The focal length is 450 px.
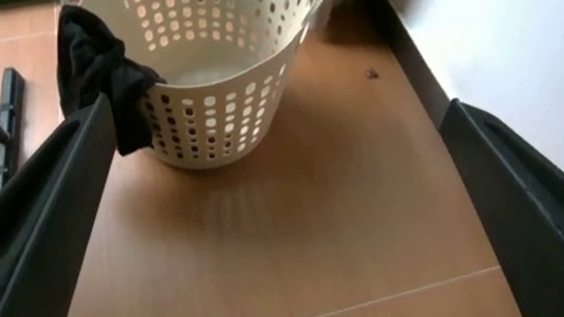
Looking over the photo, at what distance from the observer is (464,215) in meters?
0.901

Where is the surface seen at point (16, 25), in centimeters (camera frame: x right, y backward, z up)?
(-68.3, -109.9, 34.1)

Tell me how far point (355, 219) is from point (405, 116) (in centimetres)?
28.6

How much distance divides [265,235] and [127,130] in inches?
12.44

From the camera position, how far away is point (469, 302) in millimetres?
812

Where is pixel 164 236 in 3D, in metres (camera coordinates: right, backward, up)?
(-0.216, -0.826, -0.144)

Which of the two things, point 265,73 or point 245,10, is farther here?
point 245,10

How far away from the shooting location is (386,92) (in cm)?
104.7

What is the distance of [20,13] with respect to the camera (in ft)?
3.720

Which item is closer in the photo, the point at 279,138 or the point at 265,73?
the point at 265,73

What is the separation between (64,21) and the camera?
637 millimetres

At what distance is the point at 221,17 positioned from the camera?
0.984 meters

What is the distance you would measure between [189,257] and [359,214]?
1.080 ft

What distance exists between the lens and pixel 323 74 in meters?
1.058

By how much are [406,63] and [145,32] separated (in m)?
0.611

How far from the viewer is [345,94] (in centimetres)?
103.6

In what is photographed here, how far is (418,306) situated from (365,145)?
1.079 ft

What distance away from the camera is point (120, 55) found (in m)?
0.633

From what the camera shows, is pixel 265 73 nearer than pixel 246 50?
Yes

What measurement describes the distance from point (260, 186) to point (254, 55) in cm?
30.0

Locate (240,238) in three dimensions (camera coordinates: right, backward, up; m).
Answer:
(-0.075, -0.838, -0.146)
